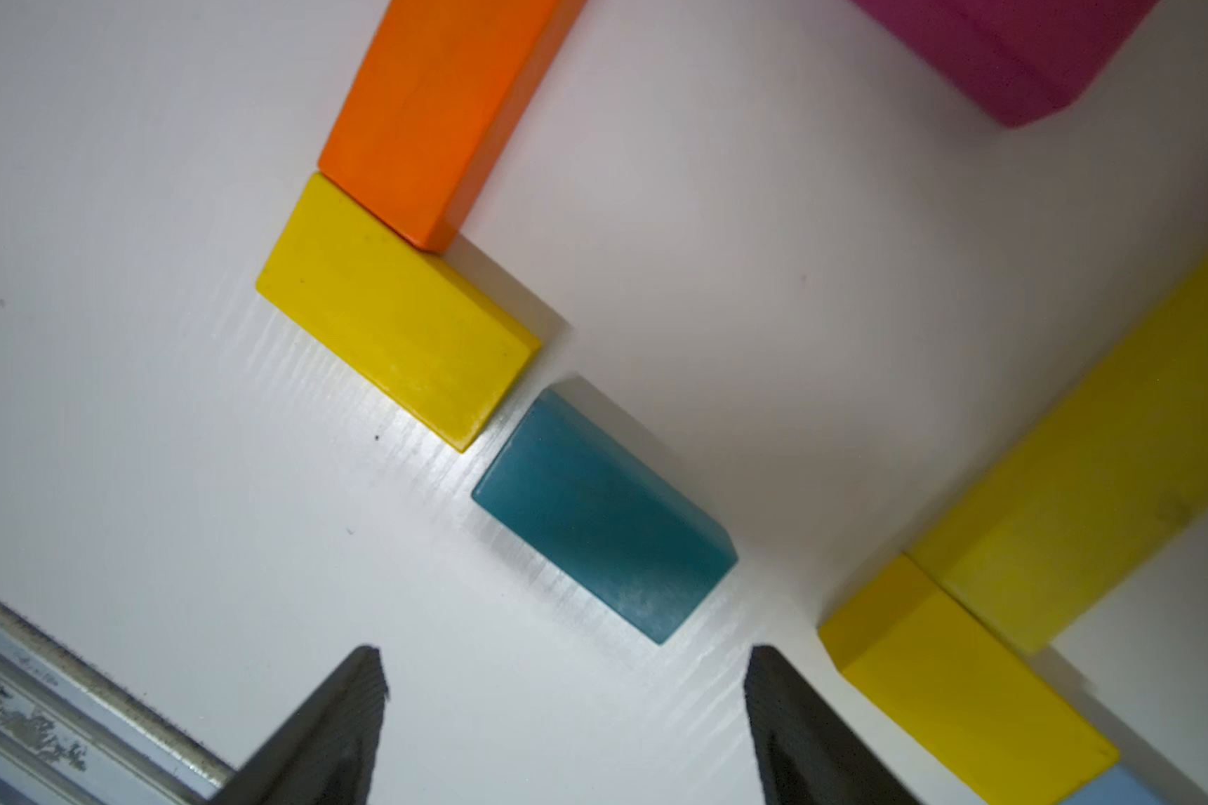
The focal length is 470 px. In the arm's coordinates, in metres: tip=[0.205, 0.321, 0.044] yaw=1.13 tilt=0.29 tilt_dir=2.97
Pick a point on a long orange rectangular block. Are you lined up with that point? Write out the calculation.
Long orange rectangular block: at (456, 62)
Where the gripper would land: (566, 585)
Error right in the picture ~ -0.024 m
Error up in the picture ~ 0.116 m
Picture right, in the arm's axes = (cos(yaw), sin(yaw)) = (cos(1.13), sin(1.13)) = (0.427, 0.904)
Picture up, in the arm's axes = (-sin(yaw), cos(yaw)) = (-0.904, 0.427)
Move = error right * picture right + error up * picture up = -0.024 * (0.427, 0.904) + 0.116 * (-0.904, 0.427) = (-0.115, 0.028) m
Target = tip + move = (0.205, 0.321) + (-0.115, 0.028) = (0.090, 0.349) m
Length of the move = sqrt((-0.115)**2 + 0.028**2) = 0.118 m
Lined up (within 0.02 m)? 0.118 >= 0.02, so no
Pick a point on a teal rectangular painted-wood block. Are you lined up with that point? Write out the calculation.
Teal rectangular painted-wood block: at (563, 486)
Where the gripper would land: (566, 585)
Error right in the picture ~ -0.001 m
Error up in the picture ~ 0.032 m
Picture right, in the arm's axes = (cos(yaw), sin(yaw)) = (cos(1.13), sin(1.13)) = (0.427, 0.904)
Picture up, in the arm's axes = (-sin(yaw), cos(yaw)) = (-0.904, 0.427)
Move = error right * picture right + error up * picture up = -0.001 * (0.427, 0.904) + 0.032 * (-0.904, 0.427) = (-0.029, 0.013) m
Target = tip + move = (0.205, 0.321) + (-0.029, 0.013) = (0.176, 0.334) m
Length of the move = sqrt((-0.029)**2 + 0.013**2) = 0.032 m
Lined up (within 0.02 m)? 0.032 >= 0.02, so no
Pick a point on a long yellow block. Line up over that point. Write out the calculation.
Long yellow block: at (377, 297)
Where the gripper would land: (566, 585)
Error right in the picture ~ -0.043 m
Error up in the picture ~ 0.072 m
Picture right, in the arm's axes = (cos(yaw), sin(yaw)) = (cos(1.13), sin(1.13)) = (0.427, 0.904)
Picture up, in the arm's axes = (-sin(yaw), cos(yaw)) = (-0.904, 0.427)
Move = error right * picture right + error up * picture up = -0.043 * (0.427, 0.904) + 0.072 * (-0.904, 0.427) = (-0.083, -0.008) m
Target = tip + move = (0.205, 0.321) + (-0.083, -0.008) = (0.122, 0.313) m
Length of the move = sqrt((-0.083)**2 + (-0.008)**2) = 0.083 m
Lined up before the move (within 0.02 m)? 0.083 >= 0.02, so no
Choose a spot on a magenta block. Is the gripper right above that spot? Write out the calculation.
Magenta block: at (1023, 51)
Where the gripper would land: (566, 585)
Error right in the picture ~ 0.082 m
Error up in the picture ~ 0.113 m
Picture right, in the arm's axes = (cos(yaw), sin(yaw)) = (cos(1.13), sin(1.13)) = (0.427, 0.904)
Picture up, in the arm's axes = (-sin(yaw), cos(yaw)) = (-0.904, 0.427)
Move = error right * picture right + error up * picture up = 0.082 * (0.427, 0.904) + 0.113 * (-0.904, 0.427) = (-0.067, 0.122) m
Target = tip + move = (0.205, 0.321) + (-0.067, 0.122) = (0.138, 0.443) m
Length of the move = sqrt((-0.067)**2 + 0.122**2) = 0.139 m
Lined up (within 0.02 m)? 0.139 >= 0.02, so no
